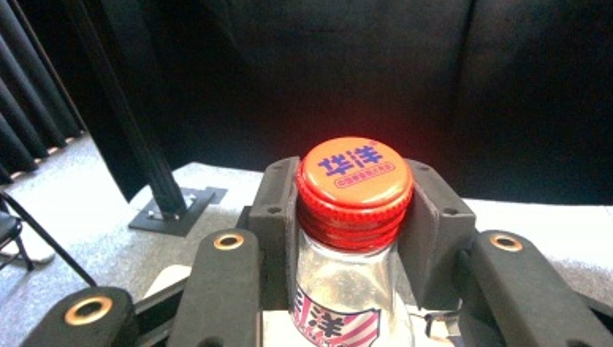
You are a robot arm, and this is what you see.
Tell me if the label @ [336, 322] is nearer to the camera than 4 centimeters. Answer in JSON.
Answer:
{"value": false}
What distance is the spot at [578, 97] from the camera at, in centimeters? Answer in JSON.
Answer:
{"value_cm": 98.4}
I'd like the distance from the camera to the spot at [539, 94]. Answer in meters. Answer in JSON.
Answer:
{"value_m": 1.011}
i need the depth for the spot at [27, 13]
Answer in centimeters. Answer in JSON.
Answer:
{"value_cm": 102.7}
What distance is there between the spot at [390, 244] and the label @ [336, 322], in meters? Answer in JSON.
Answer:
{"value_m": 0.027}
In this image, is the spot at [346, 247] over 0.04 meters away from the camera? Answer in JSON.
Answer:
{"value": true}
